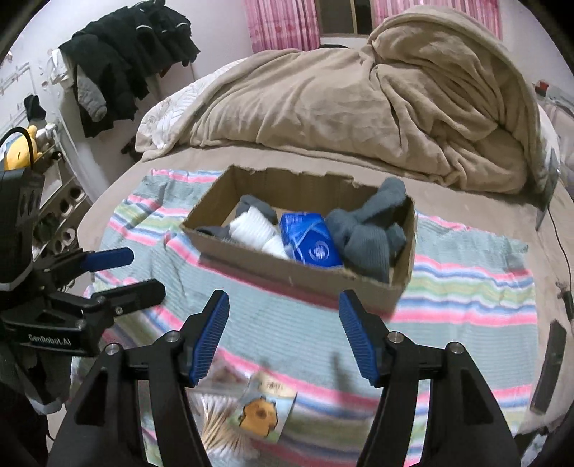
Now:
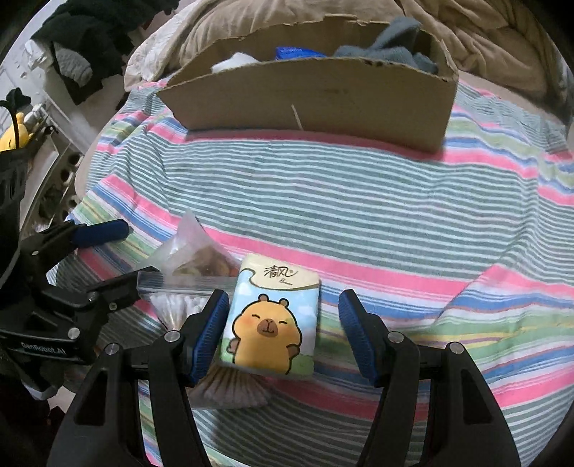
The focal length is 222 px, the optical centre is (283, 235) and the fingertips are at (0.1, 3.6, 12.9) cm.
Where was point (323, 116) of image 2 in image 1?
[309, 282]
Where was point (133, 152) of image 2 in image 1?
[155, 264]
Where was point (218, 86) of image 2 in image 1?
[230, 247]
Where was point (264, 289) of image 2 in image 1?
[263, 394]
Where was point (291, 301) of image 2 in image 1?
[277, 403]
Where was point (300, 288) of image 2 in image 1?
[284, 397]
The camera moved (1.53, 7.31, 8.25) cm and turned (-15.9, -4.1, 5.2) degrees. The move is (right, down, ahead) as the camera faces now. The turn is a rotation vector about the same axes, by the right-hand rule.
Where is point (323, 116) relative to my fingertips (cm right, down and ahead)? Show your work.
In image 1: (309, 282)
Lens distortion: too large to triangulate
Depth by eye: about 14.5 cm
Right of the camera: about 2.9 cm
Down from the camera: about -8.8 cm
Offset = (right, down, depth) - fingertips = (2.9, -8.8, 14.5) - (0.1, 3.6, 12.9) = (2.8, -12.4, 1.6) cm
Would the fingertips close on that exact spot? no
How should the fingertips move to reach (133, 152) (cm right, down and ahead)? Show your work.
In image 1: (155, 264)
Lens distortion: too large to triangulate
Depth by eye: about 19.7 cm
Right of the camera: about -17.1 cm
Down from the camera: about -9.4 cm
Offset = (right, down, depth) - fingertips = (-17.1, -9.4, 19.7) - (0.1, 3.6, 12.9) = (-17.2, -13.0, 6.8) cm
Would the fingertips close on that exact spot? no
